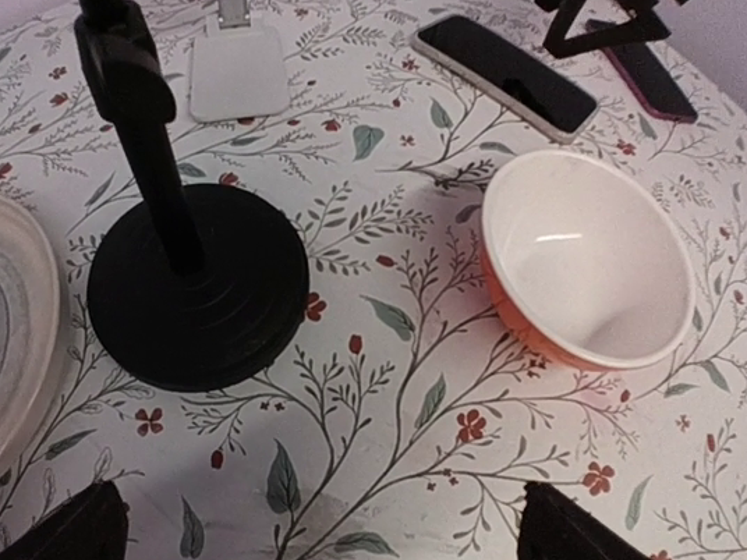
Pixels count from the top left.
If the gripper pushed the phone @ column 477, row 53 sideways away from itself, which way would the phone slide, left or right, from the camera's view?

right

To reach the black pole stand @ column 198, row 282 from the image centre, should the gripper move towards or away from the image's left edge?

towards

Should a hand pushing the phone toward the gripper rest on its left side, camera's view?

no

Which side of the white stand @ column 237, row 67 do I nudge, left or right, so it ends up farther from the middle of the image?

right

